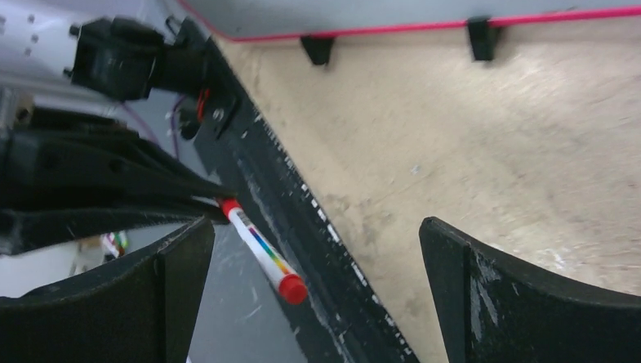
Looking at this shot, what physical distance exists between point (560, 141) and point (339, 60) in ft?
0.639

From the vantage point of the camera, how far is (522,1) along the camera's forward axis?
0.189 m

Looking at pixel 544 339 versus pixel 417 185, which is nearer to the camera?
pixel 544 339

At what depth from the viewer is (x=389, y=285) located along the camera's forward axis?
0.290 meters

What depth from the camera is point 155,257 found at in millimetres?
96

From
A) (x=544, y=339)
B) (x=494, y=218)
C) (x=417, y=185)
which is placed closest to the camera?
(x=544, y=339)

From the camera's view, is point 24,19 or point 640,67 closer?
point 640,67

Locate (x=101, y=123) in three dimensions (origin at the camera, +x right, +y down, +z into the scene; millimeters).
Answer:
(-138, -36, 222)

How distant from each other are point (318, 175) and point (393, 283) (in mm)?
123

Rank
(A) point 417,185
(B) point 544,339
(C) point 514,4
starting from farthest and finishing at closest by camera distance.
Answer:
1. (A) point 417,185
2. (C) point 514,4
3. (B) point 544,339

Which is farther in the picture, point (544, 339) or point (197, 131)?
point (197, 131)

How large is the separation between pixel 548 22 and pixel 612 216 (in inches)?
4.70

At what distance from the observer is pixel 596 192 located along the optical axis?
197 mm

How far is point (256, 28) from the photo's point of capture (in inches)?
14.61

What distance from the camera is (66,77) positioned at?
37.6 centimetres

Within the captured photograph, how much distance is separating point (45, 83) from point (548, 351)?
83.6cm

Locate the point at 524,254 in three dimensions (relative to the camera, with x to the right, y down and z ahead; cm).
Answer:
(12.9, 4.6, 22.2)

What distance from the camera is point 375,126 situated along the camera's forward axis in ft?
0.987

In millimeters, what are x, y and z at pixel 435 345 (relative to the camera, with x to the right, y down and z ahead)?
(86, 122, 262)

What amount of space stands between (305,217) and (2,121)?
0.245 meters

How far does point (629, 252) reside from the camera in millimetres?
187

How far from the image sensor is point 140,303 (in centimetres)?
8.6

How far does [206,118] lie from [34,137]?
1.097 feet
